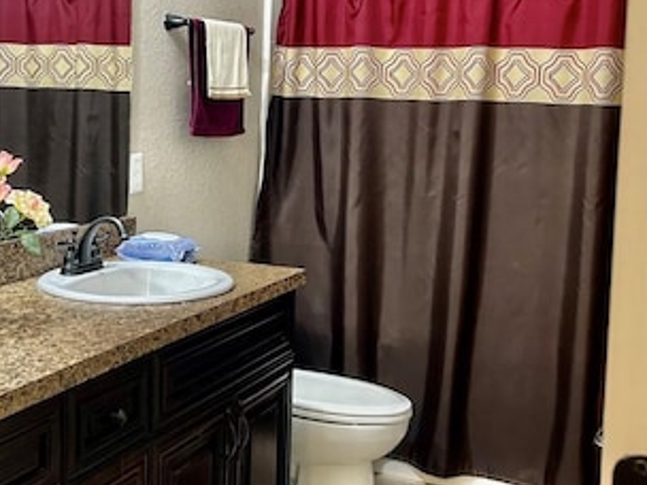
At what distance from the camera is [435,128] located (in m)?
3.49

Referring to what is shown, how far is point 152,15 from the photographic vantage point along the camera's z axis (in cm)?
282

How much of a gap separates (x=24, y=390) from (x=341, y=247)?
213 centimetres

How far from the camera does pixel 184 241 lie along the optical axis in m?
2.73

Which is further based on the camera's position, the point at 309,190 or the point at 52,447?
the point at 309,190

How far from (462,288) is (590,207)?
50 centimetres

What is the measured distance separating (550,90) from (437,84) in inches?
14.5

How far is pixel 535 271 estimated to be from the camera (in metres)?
3.45

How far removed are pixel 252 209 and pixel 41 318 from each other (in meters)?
1.70

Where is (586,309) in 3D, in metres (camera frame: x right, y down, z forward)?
(0.84, 0.21, 3.40)

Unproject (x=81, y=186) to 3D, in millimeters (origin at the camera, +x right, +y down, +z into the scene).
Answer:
(-642, -148, 2629)

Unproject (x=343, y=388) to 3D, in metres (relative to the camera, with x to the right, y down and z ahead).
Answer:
(0.06, 0.47, 3.35)

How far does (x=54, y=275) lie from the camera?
2406 millimetres

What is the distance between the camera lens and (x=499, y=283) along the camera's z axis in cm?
350

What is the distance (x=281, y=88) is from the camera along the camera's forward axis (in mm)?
3677

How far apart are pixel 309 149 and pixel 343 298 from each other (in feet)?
1.80

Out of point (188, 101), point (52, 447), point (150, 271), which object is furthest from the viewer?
point (188, 101)

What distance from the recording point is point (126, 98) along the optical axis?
2.73 meters

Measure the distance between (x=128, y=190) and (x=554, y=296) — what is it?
148 centimetres

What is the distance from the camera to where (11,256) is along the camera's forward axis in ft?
7.85

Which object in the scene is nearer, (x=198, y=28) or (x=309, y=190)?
(x=198, y=28)

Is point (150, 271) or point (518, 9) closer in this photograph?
point (150, 271)

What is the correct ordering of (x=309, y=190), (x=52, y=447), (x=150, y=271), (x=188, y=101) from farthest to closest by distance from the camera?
(x=309, y=190) > (x=188, y=101) > (x=150, y=271) > (x=52, y=447)
